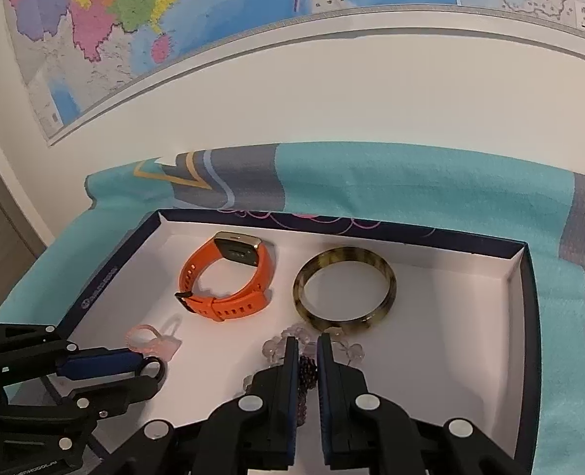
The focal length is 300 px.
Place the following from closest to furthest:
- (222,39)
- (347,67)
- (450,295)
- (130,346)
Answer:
(450,295) → (130,346) → (347,67) → (222,39)

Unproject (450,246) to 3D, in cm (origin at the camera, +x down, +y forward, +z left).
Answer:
(0.3, 15.7, -9.1)

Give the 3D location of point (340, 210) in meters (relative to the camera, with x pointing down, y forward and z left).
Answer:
(-0.024, 0.262, -0.042)

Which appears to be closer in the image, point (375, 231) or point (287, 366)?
point (287, 366)

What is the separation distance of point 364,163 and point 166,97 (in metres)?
0.23

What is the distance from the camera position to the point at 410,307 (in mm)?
156

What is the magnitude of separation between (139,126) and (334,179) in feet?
0.91

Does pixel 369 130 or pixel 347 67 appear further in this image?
pixel 369 130

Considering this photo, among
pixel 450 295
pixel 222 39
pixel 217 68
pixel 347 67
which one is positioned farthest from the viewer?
pixel 217 68

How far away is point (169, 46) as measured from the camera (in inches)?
9.75

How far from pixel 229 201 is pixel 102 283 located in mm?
161

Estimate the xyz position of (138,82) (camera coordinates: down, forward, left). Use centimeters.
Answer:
(-19.2, 29.6, 18.5)

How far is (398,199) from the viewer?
229 millimetres

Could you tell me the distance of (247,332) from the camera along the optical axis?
17.2cm

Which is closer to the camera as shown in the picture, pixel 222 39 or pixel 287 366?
pixel 287 366

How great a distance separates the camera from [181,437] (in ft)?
0.21

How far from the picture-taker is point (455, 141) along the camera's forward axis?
0.20 m

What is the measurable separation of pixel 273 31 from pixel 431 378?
0.868 ft

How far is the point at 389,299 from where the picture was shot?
0.508 ft

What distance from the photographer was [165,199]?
37.8 centimetres

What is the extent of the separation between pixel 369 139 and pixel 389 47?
79 mm

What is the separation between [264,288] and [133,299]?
4.84 inches

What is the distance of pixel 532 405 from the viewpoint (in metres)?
0.08
